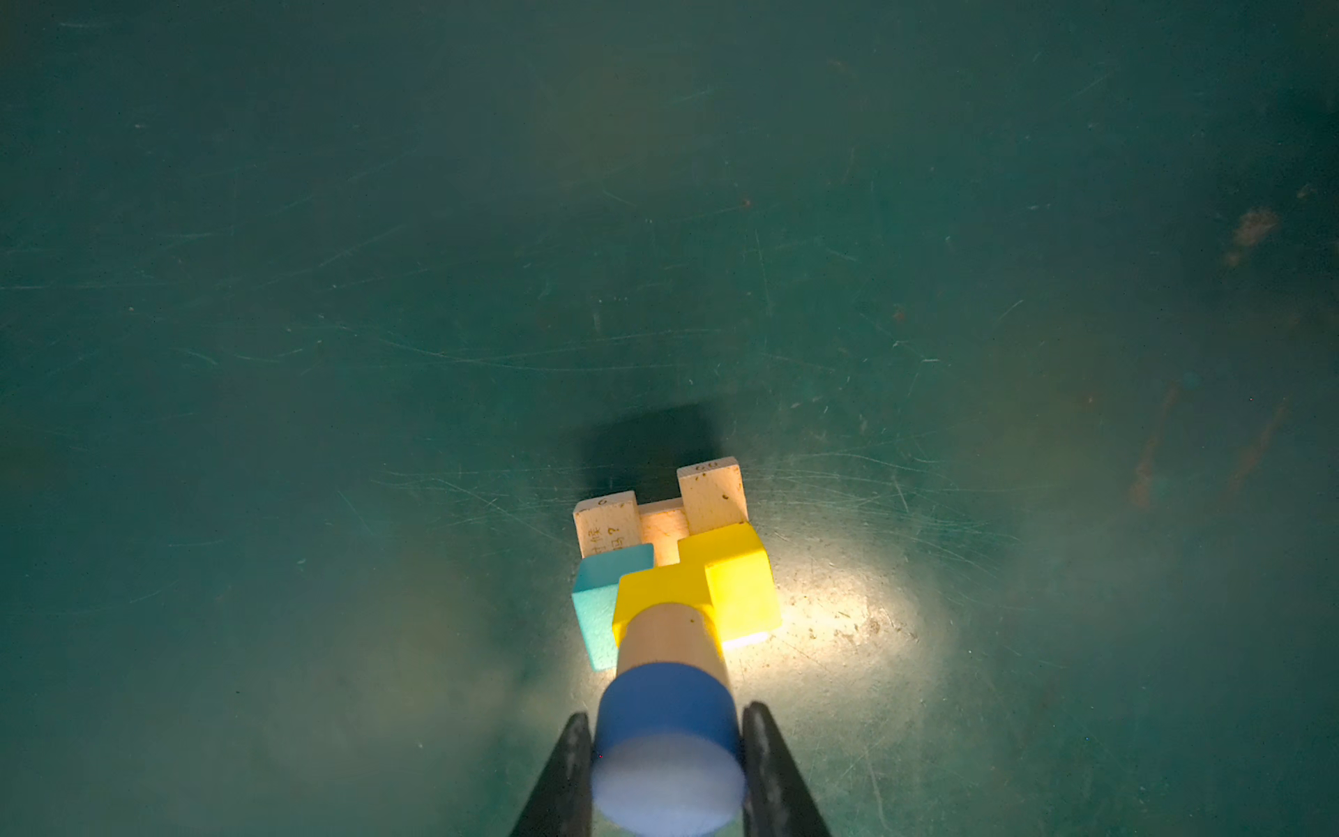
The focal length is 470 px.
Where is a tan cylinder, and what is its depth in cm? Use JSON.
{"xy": [662, 640], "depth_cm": 12.7}
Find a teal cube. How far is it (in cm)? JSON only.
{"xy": [602, 568], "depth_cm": 17.7}
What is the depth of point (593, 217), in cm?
19.2
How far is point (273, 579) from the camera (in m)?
0.223
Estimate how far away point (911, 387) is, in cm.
20.9
